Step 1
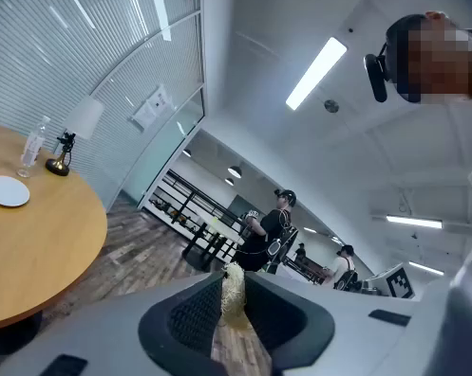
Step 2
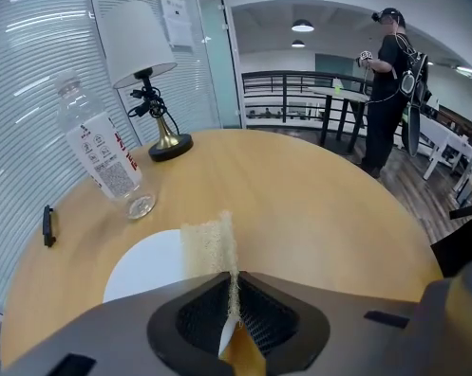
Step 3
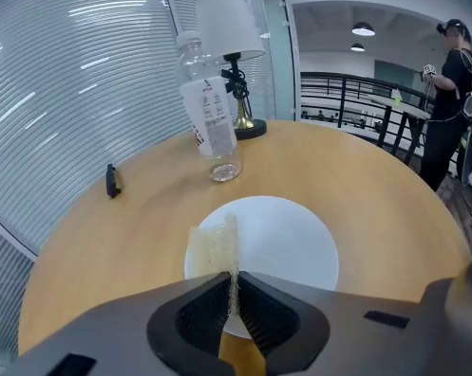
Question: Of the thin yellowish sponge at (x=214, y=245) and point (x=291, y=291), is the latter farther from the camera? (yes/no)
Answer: no

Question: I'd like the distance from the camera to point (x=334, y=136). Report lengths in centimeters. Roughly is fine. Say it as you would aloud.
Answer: thirty-four centimetres

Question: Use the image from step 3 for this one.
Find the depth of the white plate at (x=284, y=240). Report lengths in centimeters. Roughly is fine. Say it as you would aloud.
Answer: fourteen centimetres

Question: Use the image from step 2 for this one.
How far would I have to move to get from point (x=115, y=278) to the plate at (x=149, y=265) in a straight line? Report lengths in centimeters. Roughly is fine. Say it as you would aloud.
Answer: five centimetres

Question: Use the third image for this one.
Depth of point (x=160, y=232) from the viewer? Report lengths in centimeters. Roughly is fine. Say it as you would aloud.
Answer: nineteen centimetres

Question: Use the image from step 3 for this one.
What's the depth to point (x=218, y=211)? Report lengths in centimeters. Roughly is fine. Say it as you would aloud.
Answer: nineteen centimetres

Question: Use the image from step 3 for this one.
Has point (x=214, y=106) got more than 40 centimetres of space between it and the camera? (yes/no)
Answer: no

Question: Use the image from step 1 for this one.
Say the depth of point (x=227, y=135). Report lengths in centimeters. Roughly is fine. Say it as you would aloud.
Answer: three hundred five centimetres

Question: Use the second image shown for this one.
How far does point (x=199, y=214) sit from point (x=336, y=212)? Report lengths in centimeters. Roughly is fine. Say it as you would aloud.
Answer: nineteen centimetres

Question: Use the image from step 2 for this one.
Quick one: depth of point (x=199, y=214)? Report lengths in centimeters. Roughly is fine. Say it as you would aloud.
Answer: twenty centimetres

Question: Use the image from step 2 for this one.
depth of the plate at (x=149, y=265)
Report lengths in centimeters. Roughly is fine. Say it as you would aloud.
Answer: thirteen centimetres

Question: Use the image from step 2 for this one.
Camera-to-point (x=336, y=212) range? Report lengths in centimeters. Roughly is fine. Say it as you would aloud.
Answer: seventeen centimetres

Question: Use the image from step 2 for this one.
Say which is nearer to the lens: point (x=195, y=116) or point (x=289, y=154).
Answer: point (x=289, y=154)

